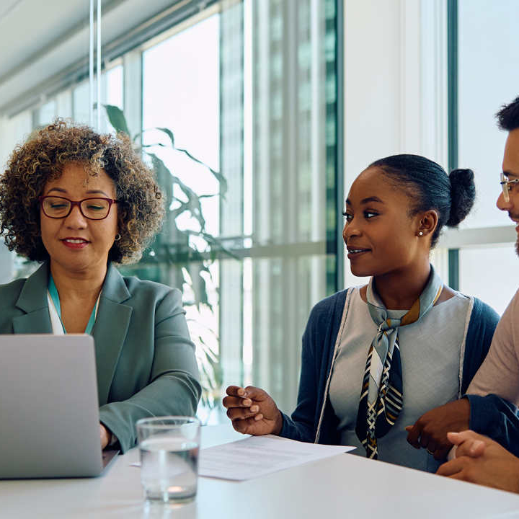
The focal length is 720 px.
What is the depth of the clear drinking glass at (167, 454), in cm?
95.5
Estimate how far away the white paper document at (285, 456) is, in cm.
122.9
